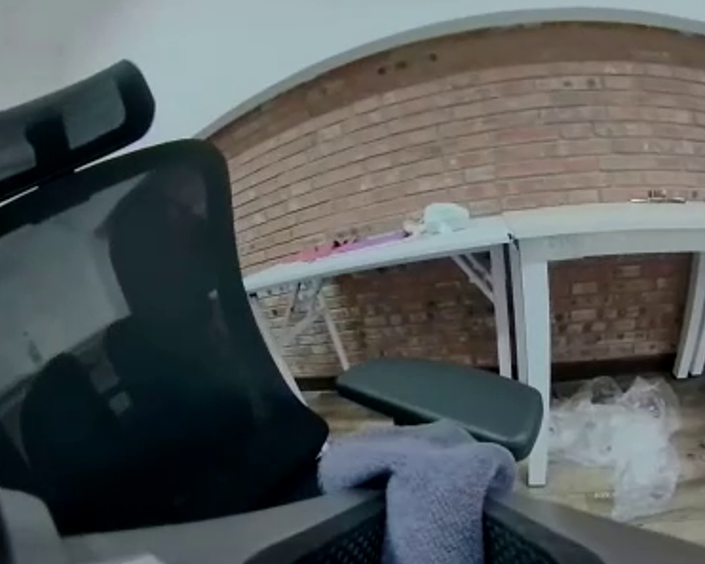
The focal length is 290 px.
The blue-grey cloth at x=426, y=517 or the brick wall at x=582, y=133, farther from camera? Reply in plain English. In terms of distance to the camera, between the blue-grey cloth at x=426, y=517 and the brick wall at x=582, y=133 the larger belongs to the brick wall.
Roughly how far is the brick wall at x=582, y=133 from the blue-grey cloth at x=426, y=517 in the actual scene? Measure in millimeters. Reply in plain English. The distance separating the brick wall at x=582, y=133 and the blue-grey cloth at x=426, y=517 is roughly 1188 mm.
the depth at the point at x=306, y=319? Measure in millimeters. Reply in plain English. Measured from the camera, the point at x=306, y=319 is 1133 mm away.
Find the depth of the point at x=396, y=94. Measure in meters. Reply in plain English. The depth of the point at x=396, y=94 is 1.024 m.
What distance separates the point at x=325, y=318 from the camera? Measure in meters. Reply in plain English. The point at x=325, y=318 sits 1.259 m from the camera.
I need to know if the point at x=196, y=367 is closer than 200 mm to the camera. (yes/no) No
